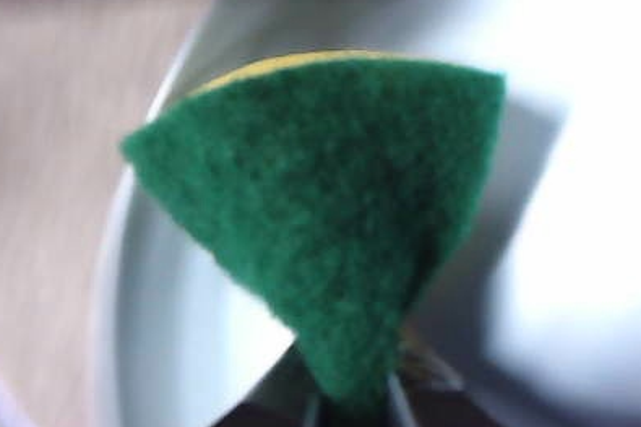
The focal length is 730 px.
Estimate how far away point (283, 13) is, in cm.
22.7
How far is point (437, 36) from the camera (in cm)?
20.2
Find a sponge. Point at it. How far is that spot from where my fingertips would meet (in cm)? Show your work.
Where the fingertips would meet: at (352, 337), depth ≈ 13.4 cm
Sponge: at (328, 172), depth ≈ 10.3 cm
Ahead = object depth - fingertip depth = 10.3 - 13.4 = -3.1 cm
Right of the fingertips ≈ -0.3 cm
Down from the fingertips ≈ -2.9 cm
Straight-line distance = √(ahead² + right² + down²) = √((-3.1)² + (-0.3)² + (-2.9)²) = 4.3 cm
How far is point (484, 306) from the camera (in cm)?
18.8
